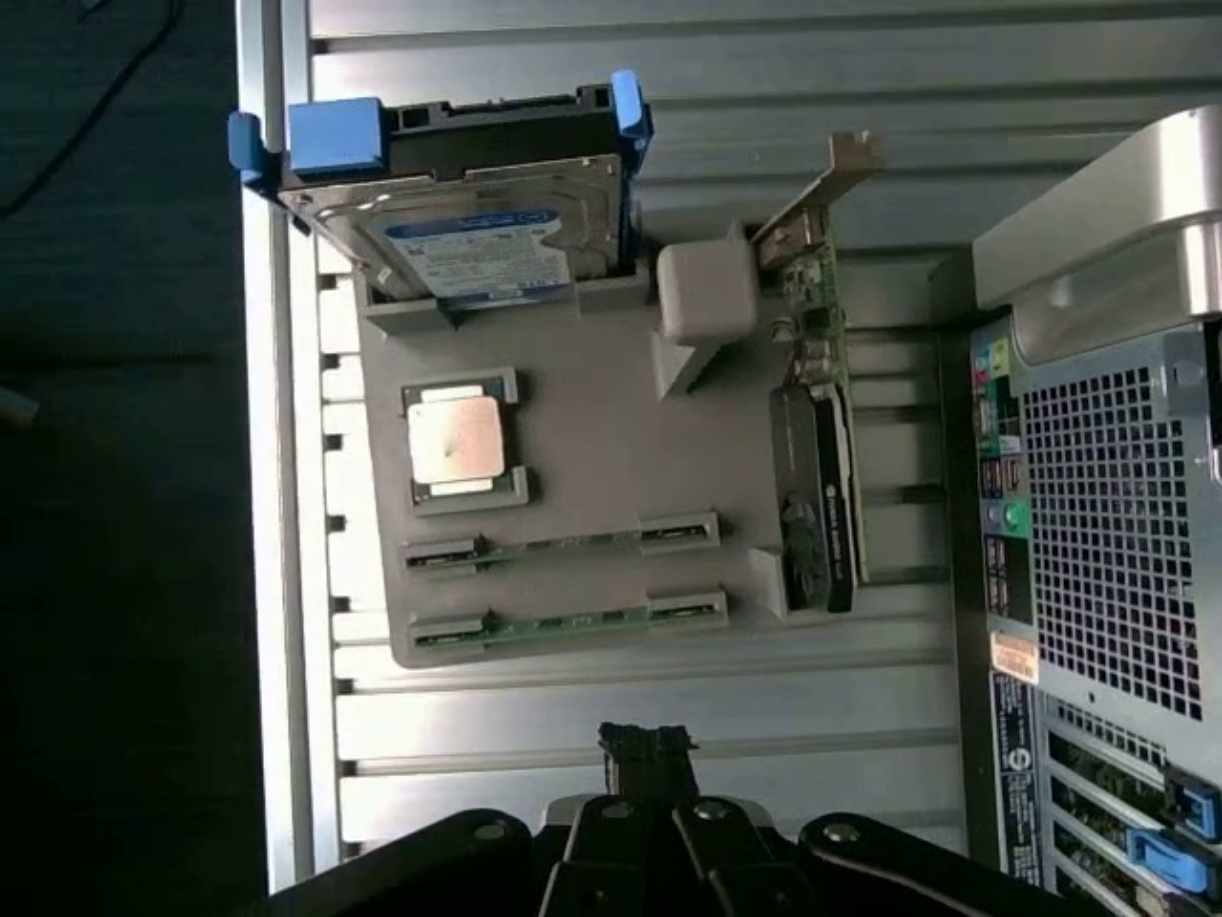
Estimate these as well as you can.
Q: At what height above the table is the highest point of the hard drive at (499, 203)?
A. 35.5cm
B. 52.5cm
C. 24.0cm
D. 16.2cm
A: D
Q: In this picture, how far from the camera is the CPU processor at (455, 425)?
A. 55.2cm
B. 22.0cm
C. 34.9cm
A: C
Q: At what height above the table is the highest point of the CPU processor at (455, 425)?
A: 2.1cm
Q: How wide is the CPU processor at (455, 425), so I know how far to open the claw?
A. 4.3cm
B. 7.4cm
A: A
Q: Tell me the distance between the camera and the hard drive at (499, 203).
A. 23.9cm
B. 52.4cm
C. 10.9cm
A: A
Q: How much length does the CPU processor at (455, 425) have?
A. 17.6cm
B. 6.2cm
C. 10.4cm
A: B
